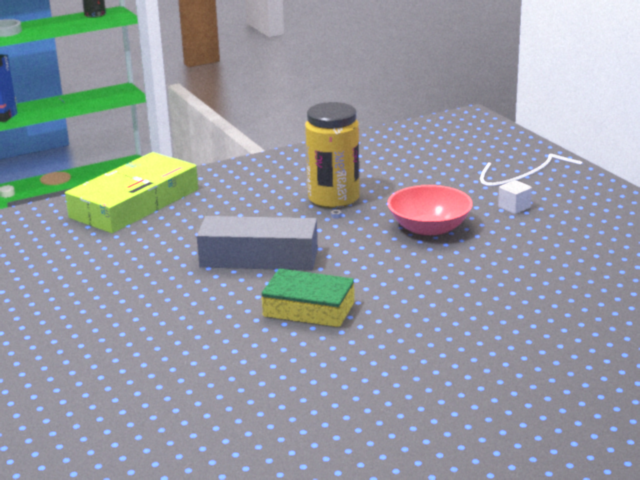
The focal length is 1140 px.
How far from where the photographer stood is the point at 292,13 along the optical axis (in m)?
5.277

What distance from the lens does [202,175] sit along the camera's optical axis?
171.9 cm

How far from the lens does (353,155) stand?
5.164 feet

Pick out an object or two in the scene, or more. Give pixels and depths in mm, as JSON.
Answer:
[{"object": "sponge", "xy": [308, 297], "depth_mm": 1314}, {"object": "block", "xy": [257, 242], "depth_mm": 1431}]

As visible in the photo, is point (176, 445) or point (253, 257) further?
point (253, 257)

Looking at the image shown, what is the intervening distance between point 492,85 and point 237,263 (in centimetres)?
302.9

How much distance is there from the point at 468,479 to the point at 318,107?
0.670 m

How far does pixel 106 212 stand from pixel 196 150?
175.0cm

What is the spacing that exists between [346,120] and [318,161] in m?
0.070

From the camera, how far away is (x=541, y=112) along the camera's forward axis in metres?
1.954

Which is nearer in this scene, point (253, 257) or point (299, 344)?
point (299, 344)

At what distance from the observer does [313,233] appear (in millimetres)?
1438

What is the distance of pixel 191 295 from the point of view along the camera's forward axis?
4.571 feet

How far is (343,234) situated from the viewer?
1.529 meters

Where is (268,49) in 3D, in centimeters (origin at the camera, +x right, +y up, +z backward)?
(-21.7, 80.2, -479.8)

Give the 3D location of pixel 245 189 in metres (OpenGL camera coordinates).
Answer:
(-0.109, 0.074, -1.668)

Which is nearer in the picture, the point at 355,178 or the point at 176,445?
the point at 176,445

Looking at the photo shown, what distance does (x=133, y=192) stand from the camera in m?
1.573
